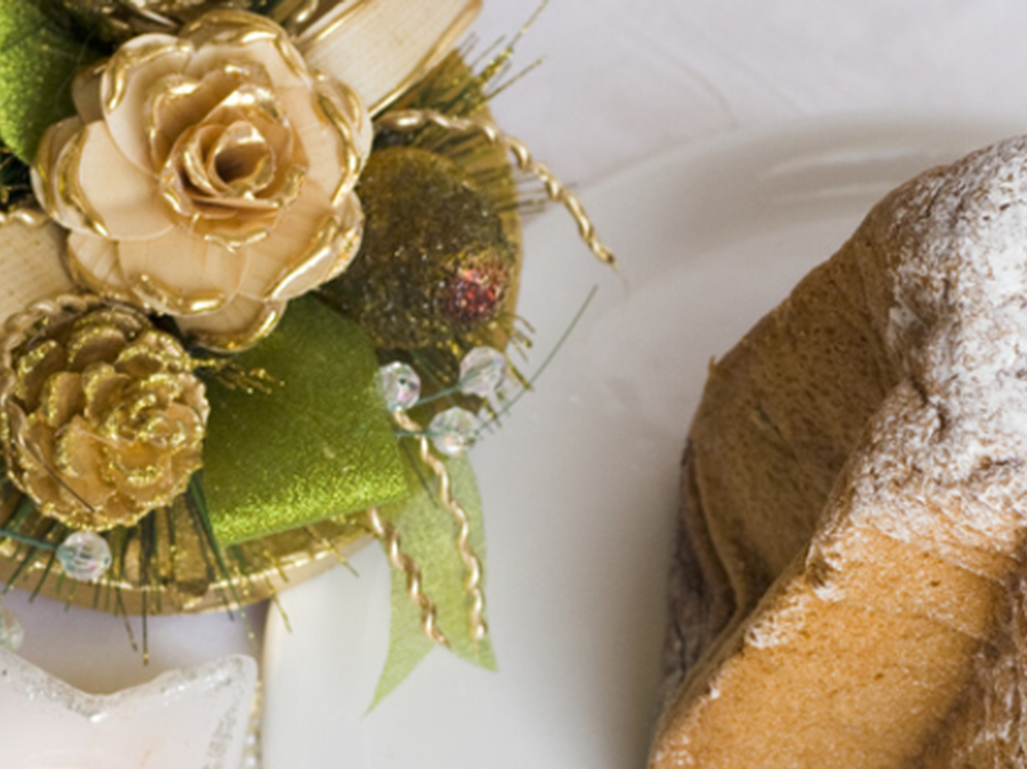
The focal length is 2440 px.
farther from camera: point <1023, 23> or the gold pinecone ornament at pixel <96, 411>?
Answer: Point <1023, 23>.
How far does point <507, 733> lie from the point of view of this shot (inches)? No need to be exact.
Answer: 22 inches.
Let me know the depth of point <558, 379>. Measure in inches. No need to be exact.
Answer: 24 inches.
What's the camera's distance to point <950, 229> (inches)? No need to be exact.
Answer: 19 inches.
how far point <1023, 23> from the gold pinecone ornament at pixel <96, 411>
Measure in inches. No need to be exact.
Answer: 12 inches.
